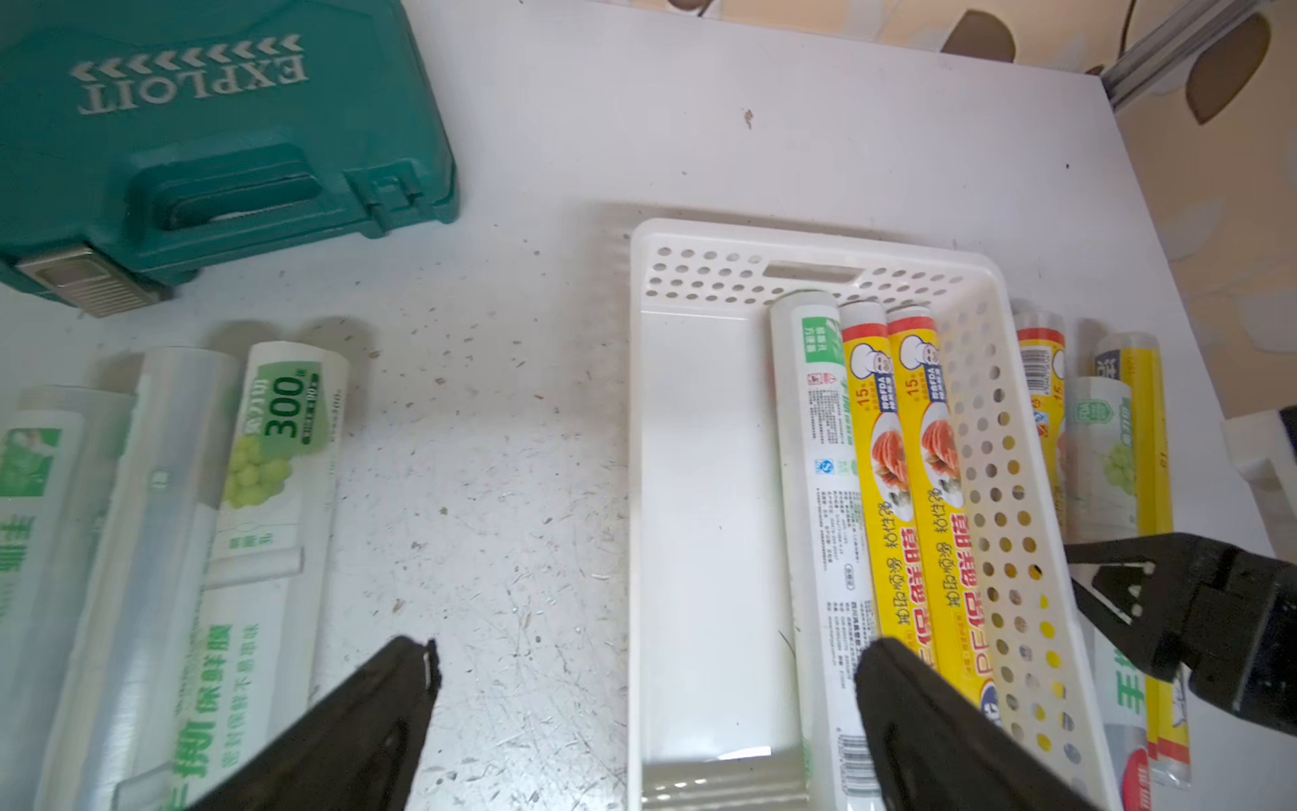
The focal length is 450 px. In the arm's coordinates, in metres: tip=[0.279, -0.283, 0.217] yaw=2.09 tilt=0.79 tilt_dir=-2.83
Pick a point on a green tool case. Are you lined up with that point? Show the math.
Green tool case: pixel (209, 133)
Where the gripper would land if it went straight down: (580, 589)
Offset right in the picture ~ -0.226 m
Offset up in the picture ~ 0.236 m
Picture right, in the arm's axes = (cos(yaw), sin(yaw)) = (cos(2.09), sin(2.09)) = (-0.496, 0.868)
Picture up, in the arm's axes = (-sin(yaw), cos(yaw)) = (-0.868, -0.496)
Move = offset right * picture right + offset up * picture up = -0.226 * (-0.496, 0.868) + 0.236 * (-0.868, -0.496) = (-0.093, -0.313) m
Target = tip + move = (0.279, -0.283) + (-0.093, -0.313) = (0.186, -0.596) m
Distance to move = sqrt((-0.093)**2 + (-0.313)**2) = 0.327 m
Lined up (within 0.02 m)? 0.327 >= 0.02, so no
